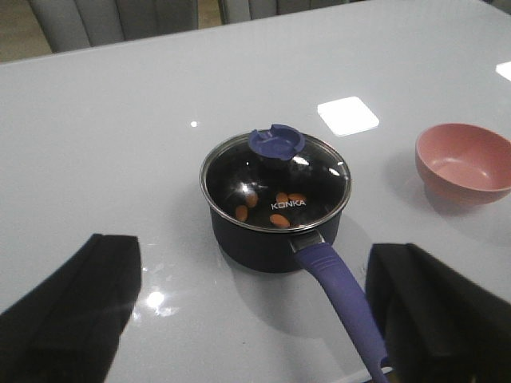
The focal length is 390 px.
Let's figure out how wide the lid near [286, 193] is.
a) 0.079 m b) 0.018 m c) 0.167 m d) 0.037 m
c)
